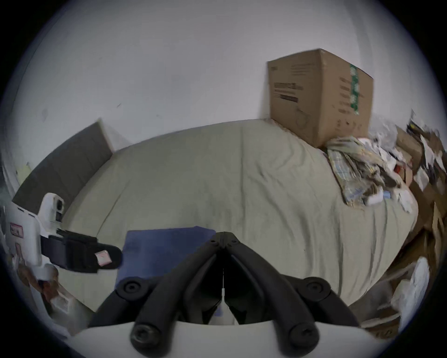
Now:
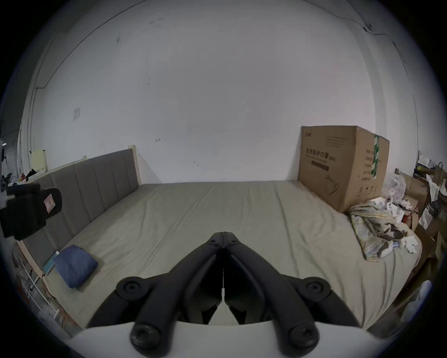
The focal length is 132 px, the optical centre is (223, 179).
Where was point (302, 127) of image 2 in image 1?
[268, 62]
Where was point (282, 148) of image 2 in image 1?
[248, 85]
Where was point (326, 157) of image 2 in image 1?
[294, 88]
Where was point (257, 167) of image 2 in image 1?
[223, 108]
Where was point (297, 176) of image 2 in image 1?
[269, 114]
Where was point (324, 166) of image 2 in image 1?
[293, 97]
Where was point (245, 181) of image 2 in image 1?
[211, 124]
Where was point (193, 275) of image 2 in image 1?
on the gripper
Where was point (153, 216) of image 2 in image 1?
[119, 175]
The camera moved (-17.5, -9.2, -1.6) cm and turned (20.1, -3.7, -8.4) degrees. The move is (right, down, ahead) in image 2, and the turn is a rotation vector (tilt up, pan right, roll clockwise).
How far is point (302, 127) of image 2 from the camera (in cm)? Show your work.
In image 1: (268, 62)
Lens distortion: too large to triangulate
Estimated depth: about 97.5 cm
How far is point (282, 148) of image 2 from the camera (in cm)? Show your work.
In image 1: (248, 85)
Lens distortion: too large to triangulate
Estimated depth: about 105.4 cm
